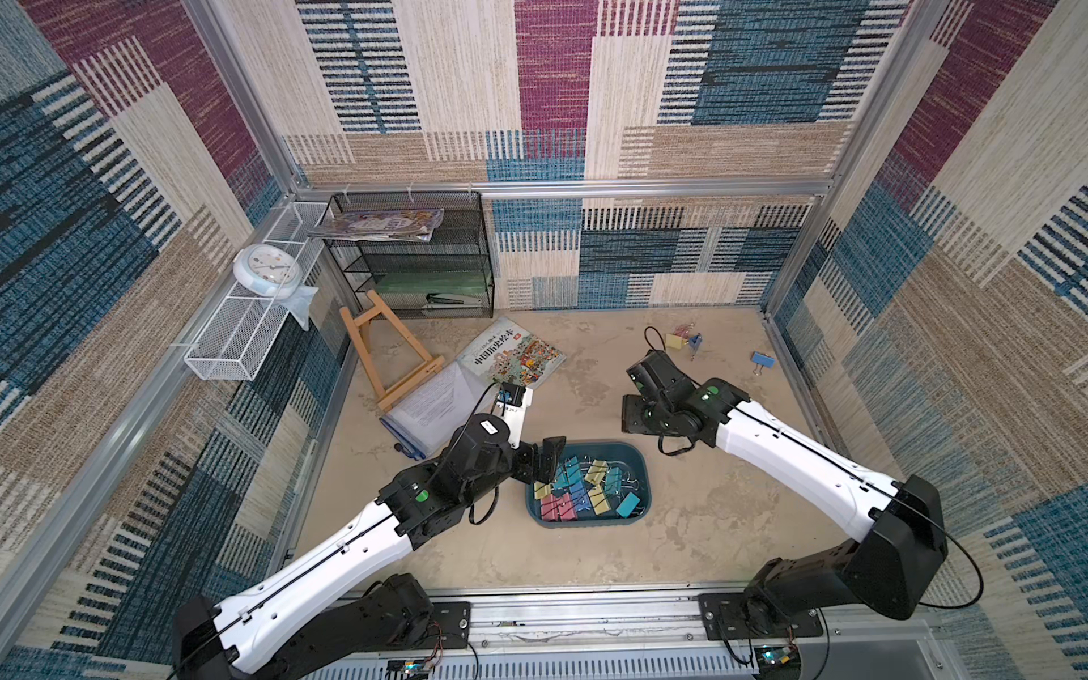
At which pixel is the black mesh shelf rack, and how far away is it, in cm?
(446, 275), 110.5 cm
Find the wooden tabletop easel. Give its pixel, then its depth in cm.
(385, 400), 99.3 cm
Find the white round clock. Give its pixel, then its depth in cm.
(278, 272), 77.2 cm
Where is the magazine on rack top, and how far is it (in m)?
(417, 225), 0.884 m
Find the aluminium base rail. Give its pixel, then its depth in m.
(599, 632), 0.740 m
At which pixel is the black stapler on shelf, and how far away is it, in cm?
(433, 298), 112.4 cm
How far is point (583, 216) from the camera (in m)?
1.036
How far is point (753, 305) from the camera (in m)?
1.260
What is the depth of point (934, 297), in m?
0.735
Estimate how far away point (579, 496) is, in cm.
85.7
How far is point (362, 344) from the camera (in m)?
0.937
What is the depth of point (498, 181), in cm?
95.6
